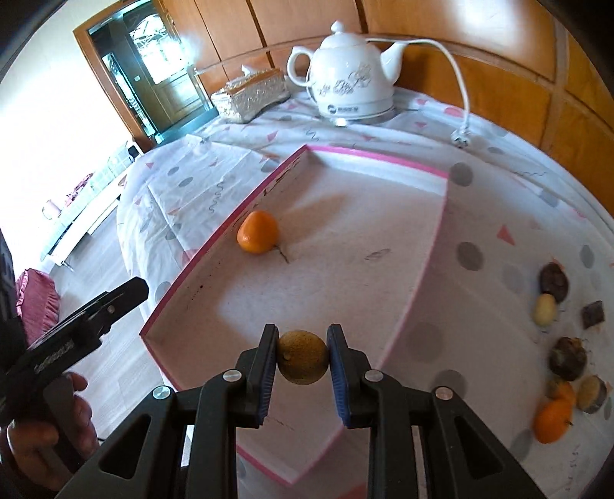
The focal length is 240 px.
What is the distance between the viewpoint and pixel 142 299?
13.9 centimetres

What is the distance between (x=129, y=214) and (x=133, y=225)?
0.240ft

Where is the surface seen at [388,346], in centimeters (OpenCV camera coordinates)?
(6.2, 5.7, 15.6)

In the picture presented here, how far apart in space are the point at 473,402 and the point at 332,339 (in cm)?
13.0

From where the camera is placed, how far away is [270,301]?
0.201m

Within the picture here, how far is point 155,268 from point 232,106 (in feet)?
1.368

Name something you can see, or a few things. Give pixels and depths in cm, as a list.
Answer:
- brownish fruit [303,357]: 10.3 cm
- pink tray [411,307]: 16.9 cm

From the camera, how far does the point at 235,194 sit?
309mm

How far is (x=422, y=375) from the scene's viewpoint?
14.1 cm

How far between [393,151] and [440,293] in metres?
0.187

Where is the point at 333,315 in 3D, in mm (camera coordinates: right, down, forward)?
(24, 37, 181)

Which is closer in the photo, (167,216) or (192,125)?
(167,216)

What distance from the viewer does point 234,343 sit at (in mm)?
187

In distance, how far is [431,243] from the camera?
172 millimetres

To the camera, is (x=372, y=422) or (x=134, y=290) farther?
(x=134, y=290)

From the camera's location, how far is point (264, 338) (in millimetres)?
104

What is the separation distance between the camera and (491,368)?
0.126 metres

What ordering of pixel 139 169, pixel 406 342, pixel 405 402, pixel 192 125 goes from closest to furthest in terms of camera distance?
1. pixel 405 402
2. pixel 406 342
3. pixel 139 169
4. pixel 192 125
